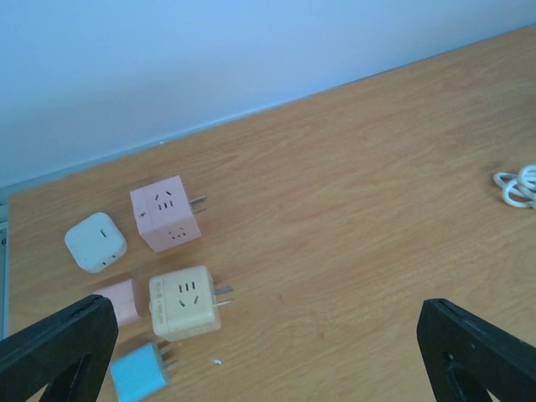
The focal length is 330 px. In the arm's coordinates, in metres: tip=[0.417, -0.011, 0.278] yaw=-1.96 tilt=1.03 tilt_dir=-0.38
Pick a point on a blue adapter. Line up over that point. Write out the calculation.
Blue adapter: at (141, 375)
Going straight down, the gripper lands at: (274, 380)
Error right in the picture ~ -0.123 m
Error up in the picture ~ 0.000 m
Picture right, in the arm's axes = (cos(yaw), sin(yaw)) = (cos(-1.96), sin(-1.96)) = (-0.379, -0.925)
Picture up, in the arm's axes = (-sin(yaw), cos(yaw)) = (0.925, -0.379)
Move = error right * picture right + error up * picture up = -0.123 * (-0.379, -0.925) + 0.000 * (0.925, -0.379) = (0.047, 0.114) m
Target = tip + move = (0.417, -0.011) + (0.047, 0.114) = (0.464, 0.103) m
Length of the move = sqrt(0.047**2 + 0.114**2) = 0.123 m
Already lined up (within 0.02 m)? 0.123 >= 0.02, so no
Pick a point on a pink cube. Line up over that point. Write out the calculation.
Pink cube: at (166, 213)
Going straight down, the gripper lands at: (274, 380)
Error right in the picture ~ -0.116 m
Error up in the picture ~ 0.153 m
Picture right, in the arm's axes = (cos(yaw), sin(yaw)) = (cos(-1.96), sin(-1.96)) = (-0.379, -0.925)
Picture up, in the arm's axes = (-sin(yaw), cos(yaw)) = (0.925, -0.379)
Move = error right * picture right + error up * picture up = -0.116 * (-0.379, -0.925) + 0.153 * (0.925, -0.379) = (0.185, 0.049) m
Target = tip + move = (0.417, -0.011) + (0.185, 0.049) = (0.602, 0.038) m
Length of the move = sqrt(0.185**2 + 0.049**2) = 0.191 m
Already lined up (within 0.02 m)? 0.191 >= 0.02, so no
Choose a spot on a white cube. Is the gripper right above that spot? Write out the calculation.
White cube: at (95, 241)
Going straight down, the gripper lands at: (274, 380)
Error right in the picture ~ -0.211 m
Error up in the picture ~ 0.140 m
Picture right, in the arm's axes = (cos(yaw), sin(yaw)) = (cos(-1.96), sin(-1.96)) = (-0.379, -0.925)
Picture up, in the arm's axes = (-sin(yaw), cos(yaw)) = (0.925, -0.379)
Move = error right * picture right + error up * picture up = -0.211 * (-0.379, -0.925) + 0.140 * (0.925, -0.379) = (0.209, 0.142) m
Target = tip + move = (0.417, -0.011) + (0.209, 0.142) = (0.626, 0.131) m
Length of the move = sqrt(0.209**2 + 0.142**2) = 0.253 m
Lined up (within 0.02 m)? 0.253 >= 0.02, so no
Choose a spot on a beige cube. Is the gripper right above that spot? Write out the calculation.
Beige cube: at (186, 301)
Going straight down, the gripper lands at: (274, 380)
Error right in the picture ~ -0.082 m
Error up in the picture ~ 0.060 m
Picture right, in the arm's axes = (cos(yaw), sin(yaw)) = (cos(-1.96), sin(-1.96)) = (-0.379, -0.925)
Picture up, in the arm's axes = (-sin(yaw), cos(yaw)) = (0.925, -0.379)
Move = error right * picture right + error up * picture up = -0.082 * (-0.379, -0.925) + 0.060 * (0.925, -0.379) = (0.087, 0.053) m
Target = tip + move = (0.417, -0.011) + (0.087, 0.053) = (0.504, 0.042) m
Length of the move = sqrt(0.087**2 + 0.053**2) = 0.102 m
Lined up (within 0.02 m)? 0.102 >= 0.02, so no
